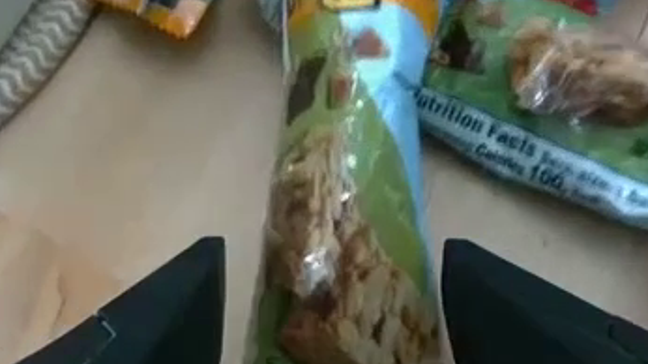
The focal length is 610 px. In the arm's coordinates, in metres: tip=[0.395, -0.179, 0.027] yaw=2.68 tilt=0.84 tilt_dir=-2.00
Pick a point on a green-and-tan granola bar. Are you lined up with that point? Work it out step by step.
Green-and-tan granola bar: pixel (353, 190)
Going straight down, the gripper lands at: (334, 263)
Offset right in the image ~ 0.003 m
Offset up in the image ~ 0.008 m
Image right, in the arm's axes = (cos(yaw), sin(yaw)) = (cos(2.68), sin(2.68)) = (-0.895, 0.445)
Image up, in the arm's axes = (-sin(yaw), cos(yaw)) = (-0.445, -0.895)
Move = offset right * image right + offset up * image up = 0.003 * (-0.895, 0.445) + 0.008 * (-0.445, -0.895) = (-0.006, -0.006) m
New position = tip + move = (0.395, -0.179) + (-0.006, -0.006) = (0.389, -0.185) m
Length of the move = sqrt((-0.006)**2 + (-0.006)**2) = 0.008 m
Lined up (within 0.02 m)? 0.008 < 0.02, so yes
